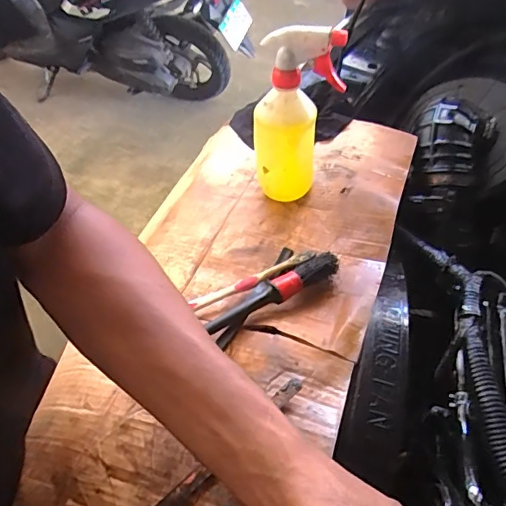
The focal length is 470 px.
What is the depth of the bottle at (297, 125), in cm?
53.5
